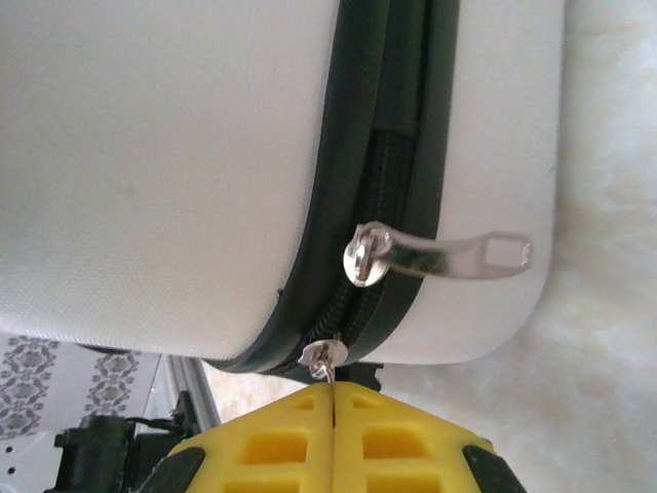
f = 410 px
Compare the depth of point (x=189, y=375) and point (x=109, y=51); which is closer to the camera? point (x=109, y=51)
Not the pixel distance, the real one: how far is point (x=306, y=282) from point (x=189, y=375)? Measure in centimetres. No need to be exact. Number only. 54
distance camera point (x=90, y=249)
Measure in centimetres. No need to be exact. Number only. 8
How far off is point (x=306, y=282) from whoever took this picture? Measure in centimetres. No need to be exact. Number only. 10
For this image, determine the depth of point (x=300, y=102). Measure in centimetres. No need to be exact. Number only. 10
Give me the depth of point (x=179, y=325). Measure in centimetres. No need to be exact. Number only. 9
Would you say point (x=129, y=431) lies more than 100 centimetres from where the camera is? No.
